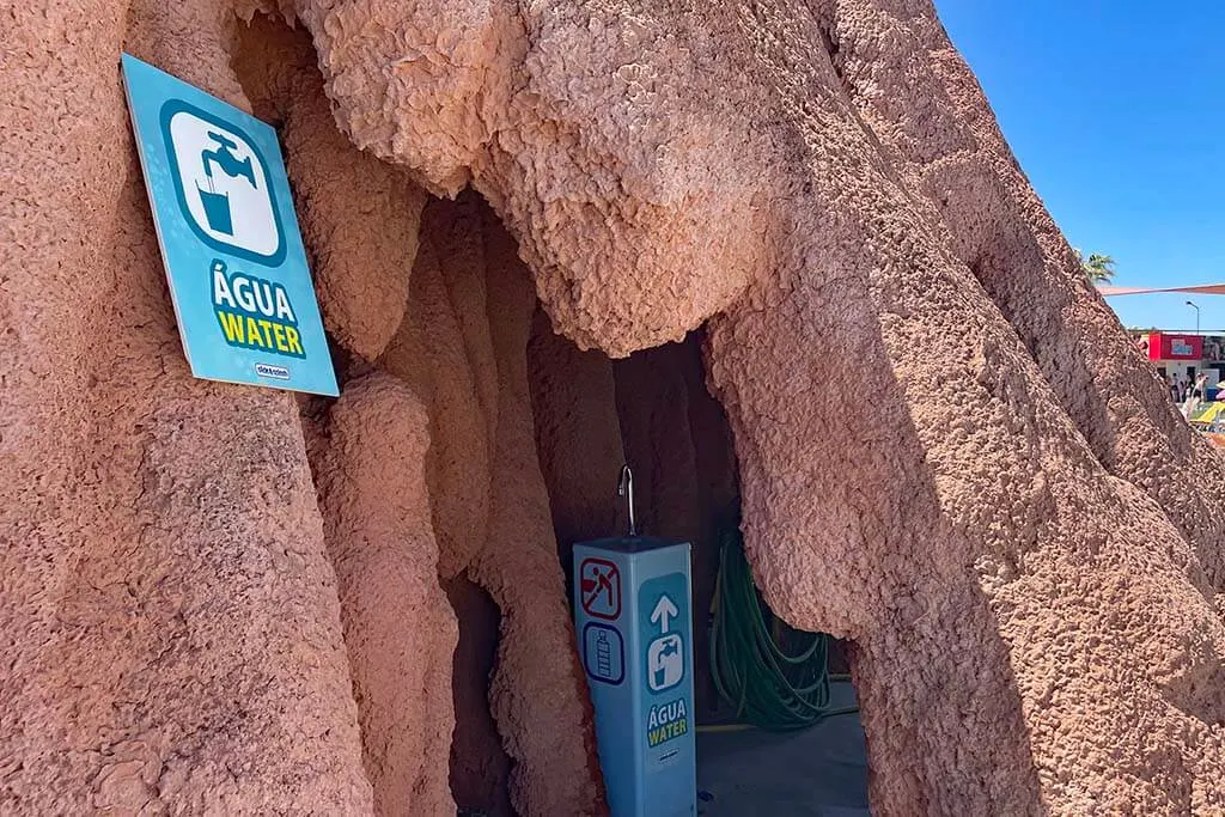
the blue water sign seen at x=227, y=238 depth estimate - 2.67 meters
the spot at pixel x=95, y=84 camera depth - 2.53 meters
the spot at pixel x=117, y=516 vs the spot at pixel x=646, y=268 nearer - the spot at pixel x=117, y=516
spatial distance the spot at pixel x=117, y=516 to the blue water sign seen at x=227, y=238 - 0.56 meters
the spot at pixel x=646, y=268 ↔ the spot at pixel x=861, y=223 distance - 0.52 meters
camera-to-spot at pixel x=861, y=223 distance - 3.13 meters
